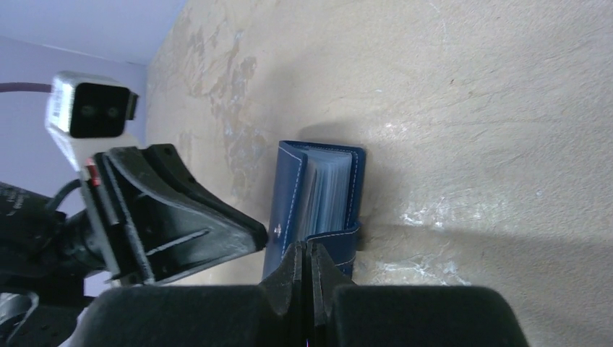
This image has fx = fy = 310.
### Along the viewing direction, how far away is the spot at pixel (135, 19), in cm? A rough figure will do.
The depth is 57 cm.

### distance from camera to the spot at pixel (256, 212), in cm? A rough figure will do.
Approximately 30 cm.

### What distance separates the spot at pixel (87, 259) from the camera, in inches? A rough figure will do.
That's 10 in.

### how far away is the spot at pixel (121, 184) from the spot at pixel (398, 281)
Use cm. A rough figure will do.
19 cm

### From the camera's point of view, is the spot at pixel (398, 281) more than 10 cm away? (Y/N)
Y

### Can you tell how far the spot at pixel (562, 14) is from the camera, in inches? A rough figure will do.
The depth is 4 in.

